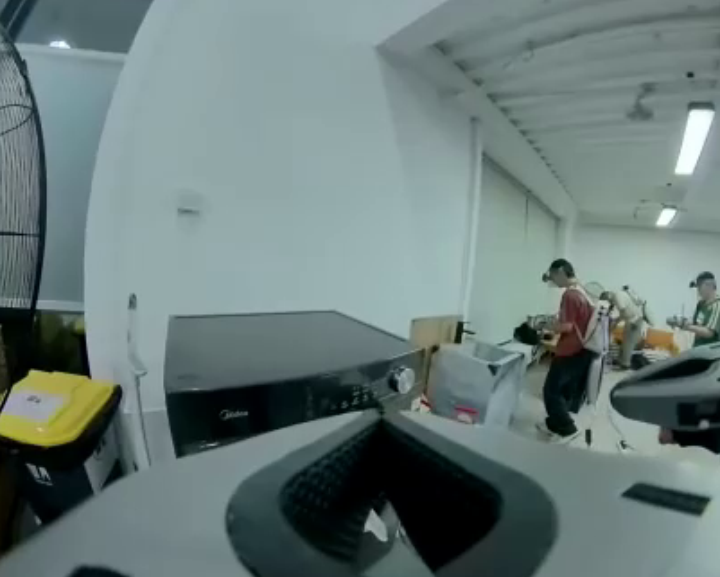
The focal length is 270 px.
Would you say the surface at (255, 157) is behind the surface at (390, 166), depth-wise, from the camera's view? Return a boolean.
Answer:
False
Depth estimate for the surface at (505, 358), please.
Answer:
164 centimeters
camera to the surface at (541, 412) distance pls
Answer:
239 centimeters
